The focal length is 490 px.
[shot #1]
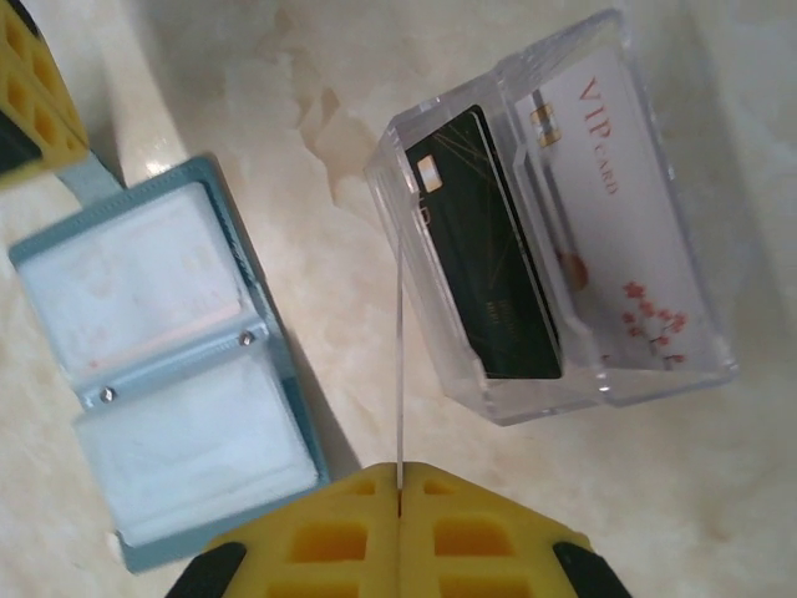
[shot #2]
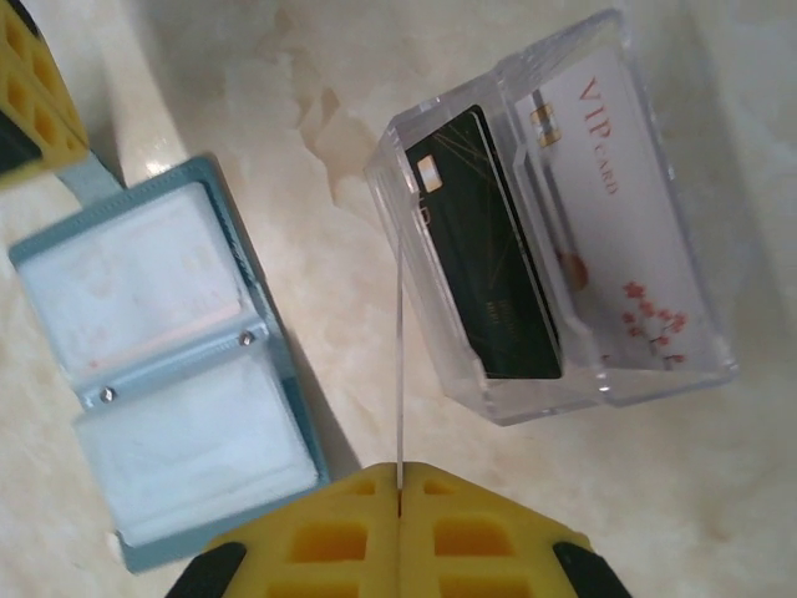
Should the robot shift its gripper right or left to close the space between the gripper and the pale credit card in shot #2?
right
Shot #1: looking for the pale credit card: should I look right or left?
right
